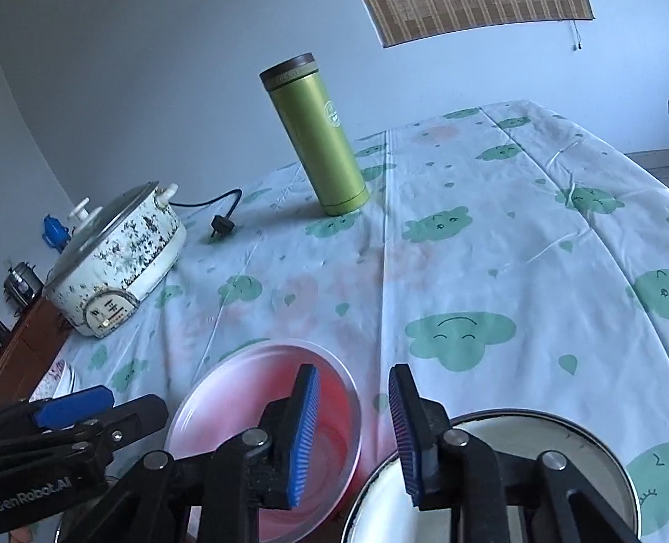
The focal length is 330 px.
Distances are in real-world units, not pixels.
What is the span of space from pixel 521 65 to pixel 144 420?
6.108 feet

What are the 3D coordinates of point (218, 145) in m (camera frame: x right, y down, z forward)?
(-0.673, -0.731, 1.740)

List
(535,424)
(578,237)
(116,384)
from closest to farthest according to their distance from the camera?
(535,424), (578,237), (116,384)

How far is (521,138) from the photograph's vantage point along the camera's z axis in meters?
0.369

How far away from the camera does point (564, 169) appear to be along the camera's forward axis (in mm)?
279

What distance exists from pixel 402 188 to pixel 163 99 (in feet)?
6.080

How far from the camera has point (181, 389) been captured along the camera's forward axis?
257mm

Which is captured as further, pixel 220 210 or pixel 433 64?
pixel 433 64

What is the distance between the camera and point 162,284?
45.6cm

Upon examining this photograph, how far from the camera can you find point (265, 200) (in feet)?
1.750

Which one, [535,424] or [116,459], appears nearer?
[535,424]

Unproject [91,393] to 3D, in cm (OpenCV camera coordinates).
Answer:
(-15.8, 7.5, 16.0)

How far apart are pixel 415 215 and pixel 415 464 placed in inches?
10.79

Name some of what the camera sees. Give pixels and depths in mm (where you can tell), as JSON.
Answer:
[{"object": "pink bowl", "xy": [261, 403]}, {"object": "white enamel bowl", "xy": [391, 521], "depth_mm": 111}]

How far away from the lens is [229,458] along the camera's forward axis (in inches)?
2.73

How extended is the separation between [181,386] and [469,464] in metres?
0.266

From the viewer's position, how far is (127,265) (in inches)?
15.85

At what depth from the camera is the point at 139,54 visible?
4.501 ft
